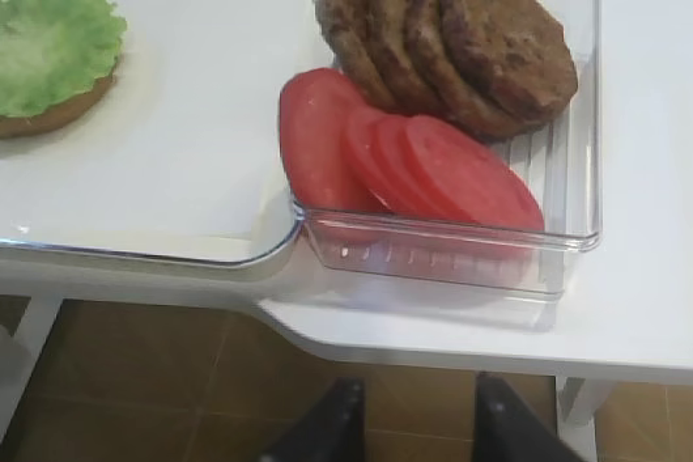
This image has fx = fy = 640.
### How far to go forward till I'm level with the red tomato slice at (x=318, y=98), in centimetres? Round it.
Approx. 19 centimetres

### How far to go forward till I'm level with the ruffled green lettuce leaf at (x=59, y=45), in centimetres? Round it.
Approx. 29 centimetres

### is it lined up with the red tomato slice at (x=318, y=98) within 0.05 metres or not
No

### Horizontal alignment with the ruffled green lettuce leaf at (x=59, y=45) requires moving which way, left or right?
Left

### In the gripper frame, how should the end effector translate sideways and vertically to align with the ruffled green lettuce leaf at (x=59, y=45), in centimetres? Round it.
Left by 21 centimetres, then up by 6 centimetres

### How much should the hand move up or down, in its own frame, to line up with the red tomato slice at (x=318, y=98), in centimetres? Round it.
Up by 4 centimetres

